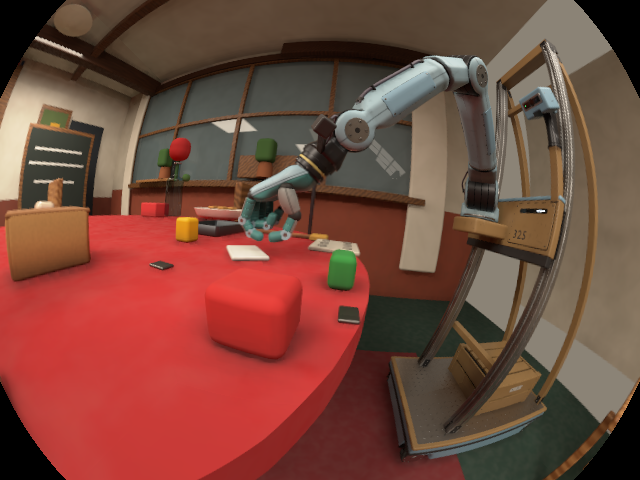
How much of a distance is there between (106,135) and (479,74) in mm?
5190

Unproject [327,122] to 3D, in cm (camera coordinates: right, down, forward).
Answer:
(0.9, -13.7, 22.0)

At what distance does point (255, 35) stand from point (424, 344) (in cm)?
374.5

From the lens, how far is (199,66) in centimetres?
215.9

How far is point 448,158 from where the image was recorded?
78.50 inches

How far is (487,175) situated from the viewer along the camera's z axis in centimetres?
50.0

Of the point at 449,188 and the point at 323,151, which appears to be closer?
the point at 323,151

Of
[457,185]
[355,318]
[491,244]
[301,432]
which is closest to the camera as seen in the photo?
[301,432]

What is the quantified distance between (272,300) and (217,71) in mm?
3543

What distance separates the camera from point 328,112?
2.051 metres

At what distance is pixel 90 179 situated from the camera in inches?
82.20

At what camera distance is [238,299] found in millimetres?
97

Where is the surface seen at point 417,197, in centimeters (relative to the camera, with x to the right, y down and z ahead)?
(101.3, -44.2, 200.1)

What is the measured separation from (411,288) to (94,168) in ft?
18.334

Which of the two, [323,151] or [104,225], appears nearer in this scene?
[323,151]

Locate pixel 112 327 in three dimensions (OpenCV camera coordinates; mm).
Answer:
(-138, 58, 82)

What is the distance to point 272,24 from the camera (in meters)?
1.502

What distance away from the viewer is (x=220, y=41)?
1685 mm

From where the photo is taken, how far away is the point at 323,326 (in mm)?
148

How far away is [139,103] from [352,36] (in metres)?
4.039

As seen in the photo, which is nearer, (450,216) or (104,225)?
(104,225)

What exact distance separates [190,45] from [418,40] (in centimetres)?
297.2

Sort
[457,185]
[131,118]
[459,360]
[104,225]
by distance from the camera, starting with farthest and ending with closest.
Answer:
1. [131,118]
2. [457,185]
3. [459,360]
4. [104,225]
